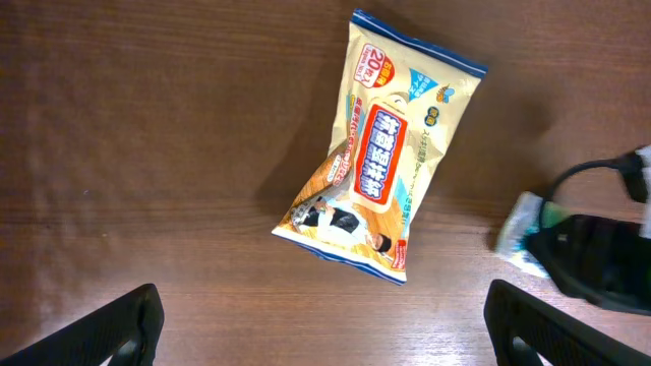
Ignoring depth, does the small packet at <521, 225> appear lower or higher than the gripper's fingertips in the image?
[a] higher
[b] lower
a

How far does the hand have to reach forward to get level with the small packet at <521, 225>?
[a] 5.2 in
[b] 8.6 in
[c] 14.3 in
b

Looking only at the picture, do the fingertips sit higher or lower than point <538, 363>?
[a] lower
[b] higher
b

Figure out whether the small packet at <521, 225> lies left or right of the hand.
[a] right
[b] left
a

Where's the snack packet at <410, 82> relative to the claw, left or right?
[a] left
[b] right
b

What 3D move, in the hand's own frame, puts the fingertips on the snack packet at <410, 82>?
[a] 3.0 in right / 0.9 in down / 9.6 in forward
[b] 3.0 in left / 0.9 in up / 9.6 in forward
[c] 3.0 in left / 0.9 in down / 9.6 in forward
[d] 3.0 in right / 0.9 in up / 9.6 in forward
d

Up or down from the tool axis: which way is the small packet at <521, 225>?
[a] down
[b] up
a

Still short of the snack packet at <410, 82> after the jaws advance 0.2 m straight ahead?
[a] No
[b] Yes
b

